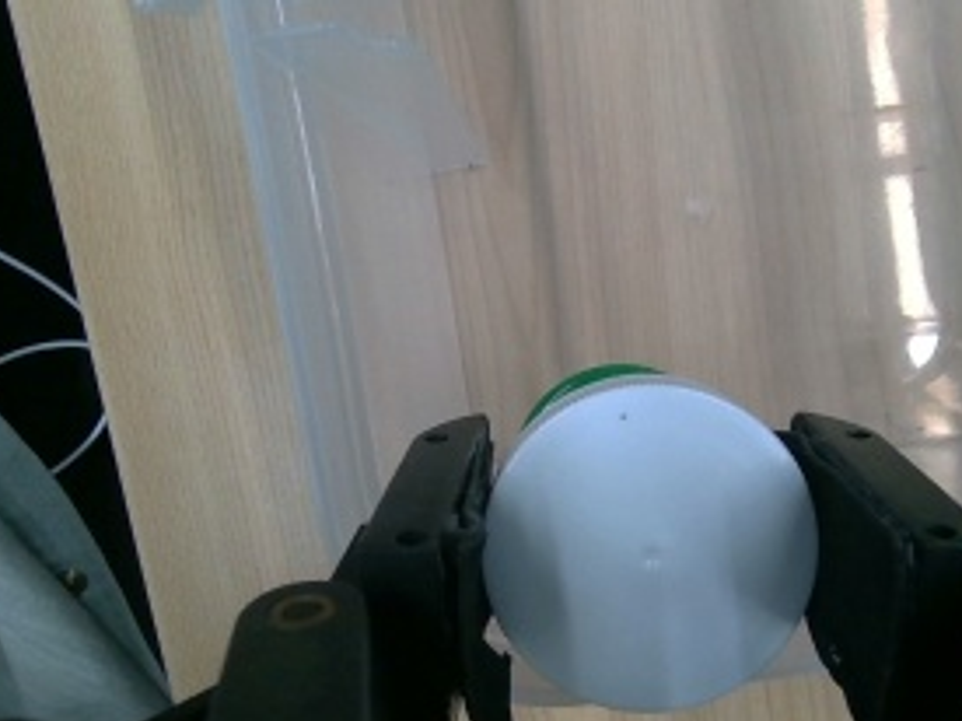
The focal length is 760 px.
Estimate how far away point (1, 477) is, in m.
0.247
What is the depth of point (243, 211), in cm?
20.2
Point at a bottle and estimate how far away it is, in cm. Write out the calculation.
Pixel: (648, 540)
Edge pixels: (650, 376), (650, 708)
Span in pixels = 708 − 376 = 332 px
Physical span ≈ 3.8 cm
Distance from the camera = focal length × physical span / span in pixels = 760 × 3.8 / 332 = 8.7 cm
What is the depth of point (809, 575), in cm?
8.7
